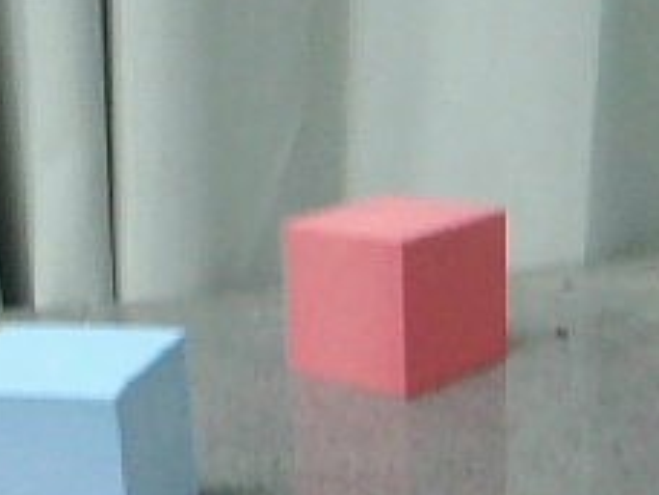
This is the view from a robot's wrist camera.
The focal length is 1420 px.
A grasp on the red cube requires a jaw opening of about 8.4 centimetres.
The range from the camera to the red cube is 51.4 centimetres.
